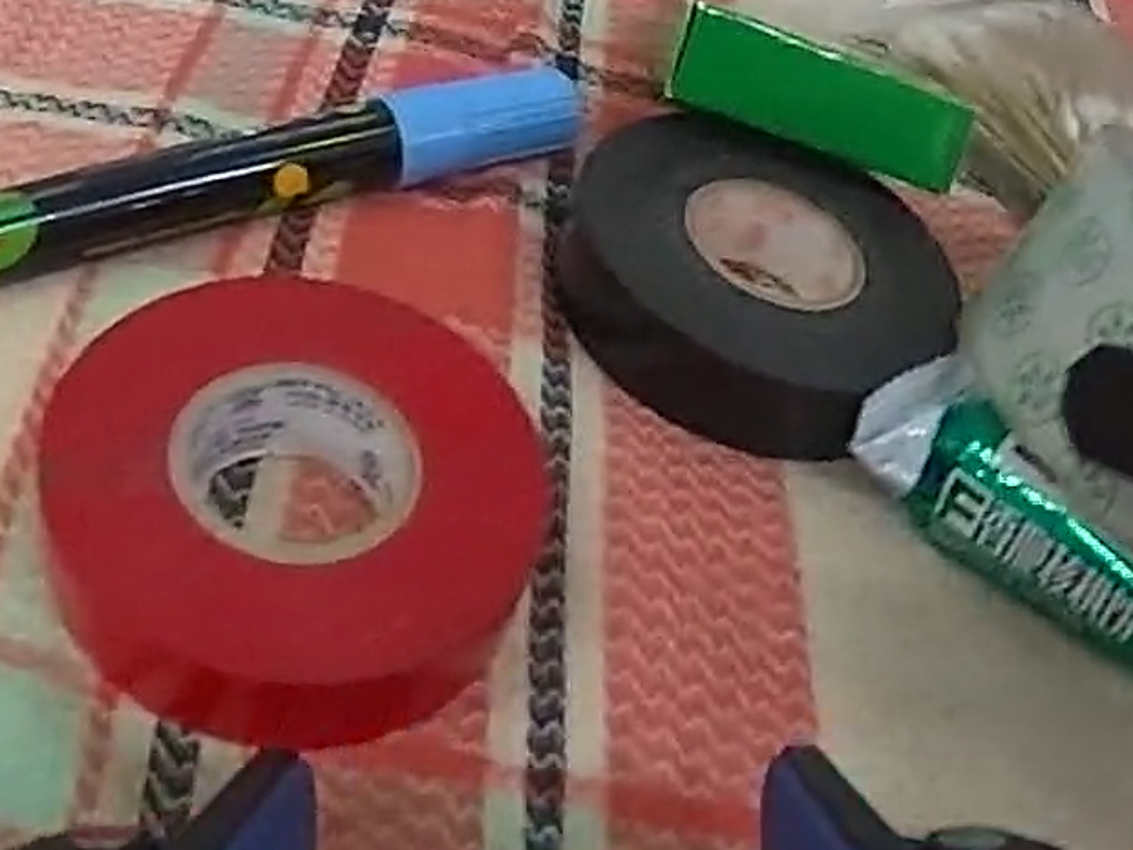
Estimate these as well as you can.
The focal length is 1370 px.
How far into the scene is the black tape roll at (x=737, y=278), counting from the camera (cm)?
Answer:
24.5 centimetres.
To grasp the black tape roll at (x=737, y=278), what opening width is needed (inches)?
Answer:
2.7 inches.
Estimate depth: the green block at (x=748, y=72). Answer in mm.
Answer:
259 millimetres.
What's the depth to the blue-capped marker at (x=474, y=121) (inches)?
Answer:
10.2 inches.
